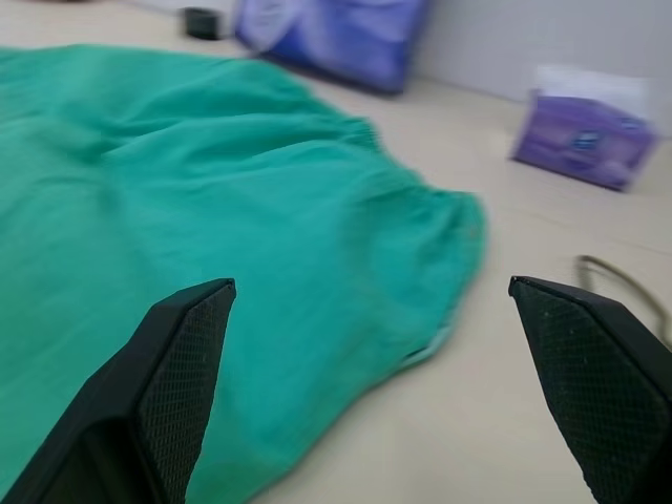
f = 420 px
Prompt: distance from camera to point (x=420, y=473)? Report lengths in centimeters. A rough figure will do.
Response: 15

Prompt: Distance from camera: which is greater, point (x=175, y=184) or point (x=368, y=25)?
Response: point (x=368, y=25)

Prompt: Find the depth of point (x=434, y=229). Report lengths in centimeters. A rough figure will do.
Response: 27

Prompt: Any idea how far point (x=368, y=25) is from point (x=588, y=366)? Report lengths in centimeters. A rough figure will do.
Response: 53

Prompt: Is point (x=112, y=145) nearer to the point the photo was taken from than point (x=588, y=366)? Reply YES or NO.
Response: NO.

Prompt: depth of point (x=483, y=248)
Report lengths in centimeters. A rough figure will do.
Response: 28

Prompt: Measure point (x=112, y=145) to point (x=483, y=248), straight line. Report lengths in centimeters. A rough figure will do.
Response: 27

